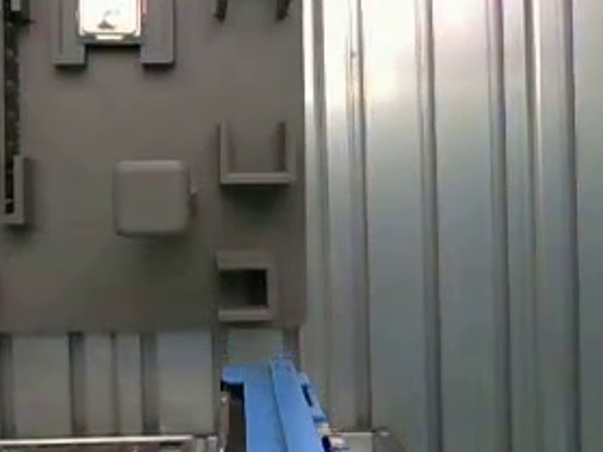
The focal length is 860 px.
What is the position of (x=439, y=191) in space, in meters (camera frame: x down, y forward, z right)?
(-0.019, 0.489, 0.077)

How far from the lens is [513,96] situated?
1.616 ft

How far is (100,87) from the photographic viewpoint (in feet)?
1.501

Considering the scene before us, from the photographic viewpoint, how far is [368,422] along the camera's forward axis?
1.592ft

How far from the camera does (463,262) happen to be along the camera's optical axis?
0.490m

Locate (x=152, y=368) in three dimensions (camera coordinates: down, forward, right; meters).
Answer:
(0.080, 0.473, -0.084)

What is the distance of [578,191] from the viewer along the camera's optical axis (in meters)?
0.497

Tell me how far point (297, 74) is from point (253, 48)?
2.8cm

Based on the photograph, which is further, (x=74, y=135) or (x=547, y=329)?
(x=547, y=329)

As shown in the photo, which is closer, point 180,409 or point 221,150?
point 221,150

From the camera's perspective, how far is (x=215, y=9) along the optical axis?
1.518 ft

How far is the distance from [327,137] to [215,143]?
64 mm

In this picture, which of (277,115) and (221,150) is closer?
(221,150)

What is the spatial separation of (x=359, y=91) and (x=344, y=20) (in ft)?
0.134

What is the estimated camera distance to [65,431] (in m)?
0.466

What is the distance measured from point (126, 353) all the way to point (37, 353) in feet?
0.161

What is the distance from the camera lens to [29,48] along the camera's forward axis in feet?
1.488

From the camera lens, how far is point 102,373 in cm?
46.9

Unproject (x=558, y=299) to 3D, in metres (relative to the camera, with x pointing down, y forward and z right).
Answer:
(0.042, 0.496, 0.145)

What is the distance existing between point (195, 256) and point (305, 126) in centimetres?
9.5

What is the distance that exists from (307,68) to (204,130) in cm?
6.9
